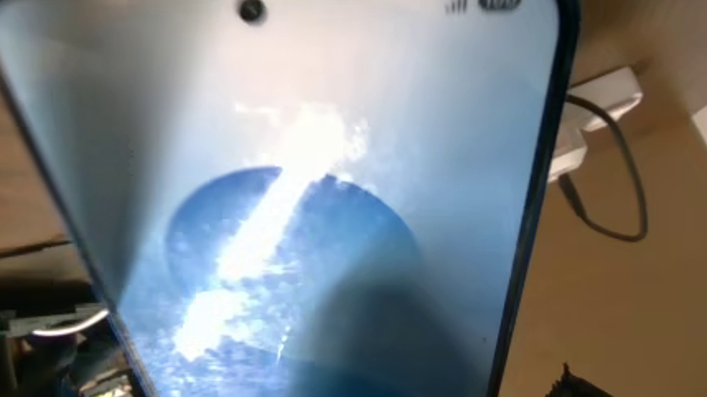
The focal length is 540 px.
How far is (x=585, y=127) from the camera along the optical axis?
455mm

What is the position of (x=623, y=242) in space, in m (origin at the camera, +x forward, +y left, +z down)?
(0.824, -0.403, 0.067)

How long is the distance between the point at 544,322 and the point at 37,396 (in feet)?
2.740

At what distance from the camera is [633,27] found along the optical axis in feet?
1.181

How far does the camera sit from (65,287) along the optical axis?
0.474m

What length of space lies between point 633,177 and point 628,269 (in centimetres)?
14.0

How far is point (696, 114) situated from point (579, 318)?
34.7 cm

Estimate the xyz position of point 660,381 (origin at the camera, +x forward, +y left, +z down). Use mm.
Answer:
(778, -434, 261)

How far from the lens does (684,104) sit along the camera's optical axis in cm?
71.8

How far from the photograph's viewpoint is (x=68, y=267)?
42.4 cm

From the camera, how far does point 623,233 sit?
2.711ft

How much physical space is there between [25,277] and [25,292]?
1.67 inches

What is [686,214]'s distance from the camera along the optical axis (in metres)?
0.813

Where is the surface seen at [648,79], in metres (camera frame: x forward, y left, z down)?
(0.514, -0.272, -0.110)

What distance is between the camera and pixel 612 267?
2.692 ft

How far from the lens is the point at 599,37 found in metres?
0.352

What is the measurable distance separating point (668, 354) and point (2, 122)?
863 millimetres

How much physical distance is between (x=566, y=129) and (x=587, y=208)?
0.452 meters
